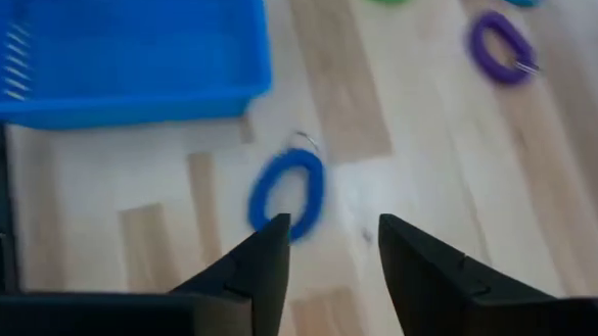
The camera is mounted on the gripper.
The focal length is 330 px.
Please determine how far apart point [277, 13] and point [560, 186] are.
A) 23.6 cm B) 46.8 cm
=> A)
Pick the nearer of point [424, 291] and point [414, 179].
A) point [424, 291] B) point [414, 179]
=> A)
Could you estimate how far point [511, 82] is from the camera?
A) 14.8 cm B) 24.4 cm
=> B)
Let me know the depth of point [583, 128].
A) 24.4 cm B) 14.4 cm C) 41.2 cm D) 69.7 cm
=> A)
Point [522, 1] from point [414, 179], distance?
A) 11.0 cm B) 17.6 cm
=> B)
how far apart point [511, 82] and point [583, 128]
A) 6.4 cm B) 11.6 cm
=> A)
